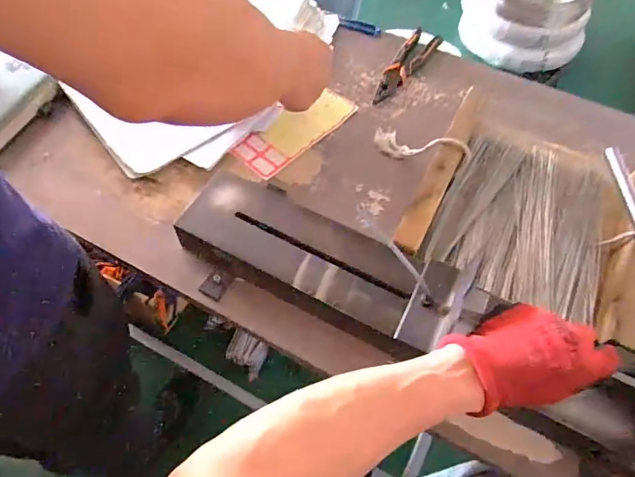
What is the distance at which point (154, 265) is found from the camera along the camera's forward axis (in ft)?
1.76

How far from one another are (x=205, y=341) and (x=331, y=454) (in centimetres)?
24.2

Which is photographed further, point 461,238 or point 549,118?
point 549,118

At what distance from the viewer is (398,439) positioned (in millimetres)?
347

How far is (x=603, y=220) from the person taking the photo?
59.9 cm

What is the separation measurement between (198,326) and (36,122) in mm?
392

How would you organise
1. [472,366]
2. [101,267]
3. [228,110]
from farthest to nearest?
[101,267] > [472,366] > [228,110]

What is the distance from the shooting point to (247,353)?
1.688ft

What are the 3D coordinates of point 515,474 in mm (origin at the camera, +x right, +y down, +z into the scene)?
(195, 233, 459)

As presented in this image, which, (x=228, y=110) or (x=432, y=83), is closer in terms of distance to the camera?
(x=228, y=110)

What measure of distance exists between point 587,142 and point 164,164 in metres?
0.62

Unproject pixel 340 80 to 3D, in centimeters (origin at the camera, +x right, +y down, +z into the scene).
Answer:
(3.7, -25.7, 74.3)

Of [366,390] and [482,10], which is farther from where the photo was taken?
[482,10]

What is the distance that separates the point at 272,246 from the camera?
0.52m

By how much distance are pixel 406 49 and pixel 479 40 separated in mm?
1273

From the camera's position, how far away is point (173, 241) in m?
0.56

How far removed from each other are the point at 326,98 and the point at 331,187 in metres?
0.17

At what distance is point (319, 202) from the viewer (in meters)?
0.62

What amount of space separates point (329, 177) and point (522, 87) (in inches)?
14.64

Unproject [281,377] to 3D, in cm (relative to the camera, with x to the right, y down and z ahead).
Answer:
(-4.1, 15.5, 50.9)

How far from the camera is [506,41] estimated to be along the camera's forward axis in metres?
1.75

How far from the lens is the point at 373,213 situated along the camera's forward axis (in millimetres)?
609

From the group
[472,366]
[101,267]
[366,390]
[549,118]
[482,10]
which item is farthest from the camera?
[482,10]
